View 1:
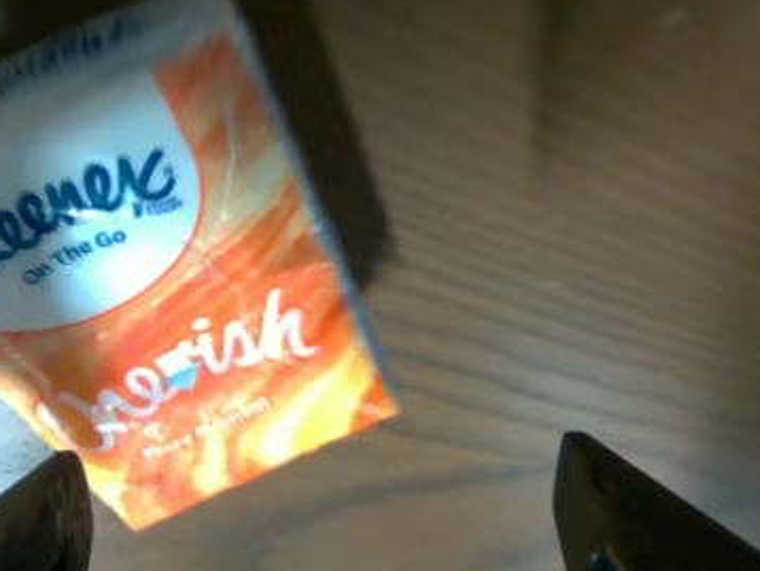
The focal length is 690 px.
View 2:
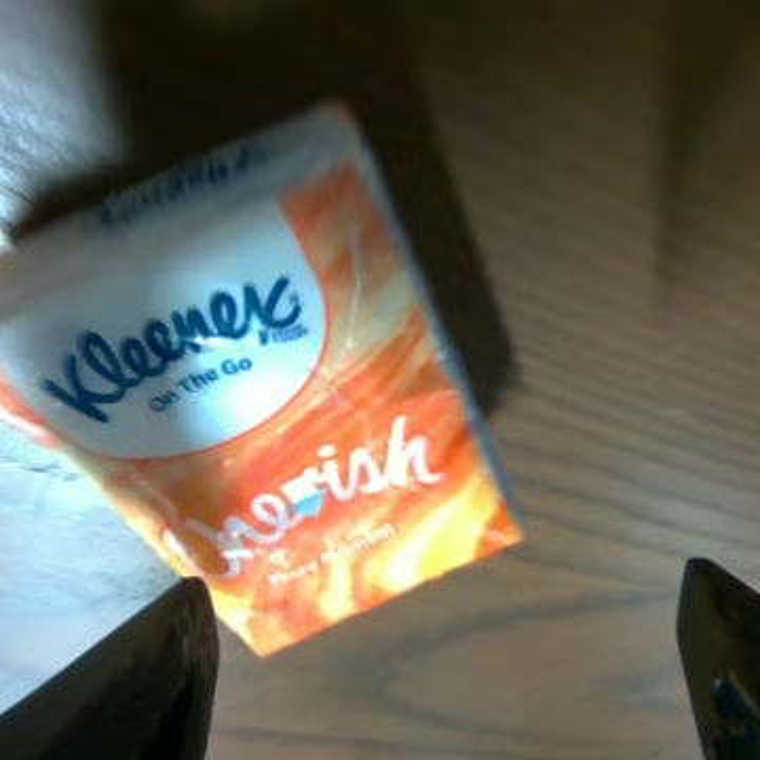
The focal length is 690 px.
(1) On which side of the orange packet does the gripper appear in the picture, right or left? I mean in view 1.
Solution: right
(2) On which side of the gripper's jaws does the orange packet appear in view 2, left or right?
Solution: left
